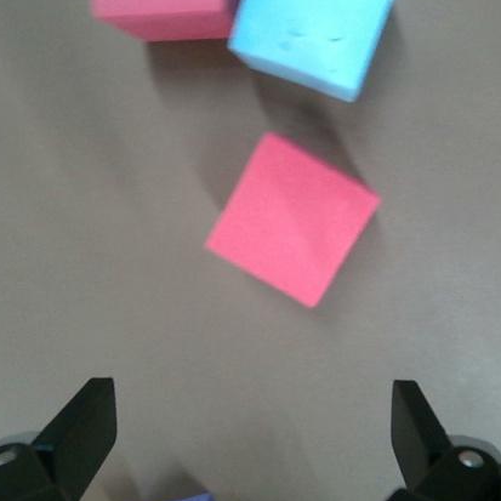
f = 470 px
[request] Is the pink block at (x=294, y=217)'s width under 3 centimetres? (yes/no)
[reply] No
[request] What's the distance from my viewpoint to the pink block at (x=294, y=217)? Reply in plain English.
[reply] 21.8 centimetres.
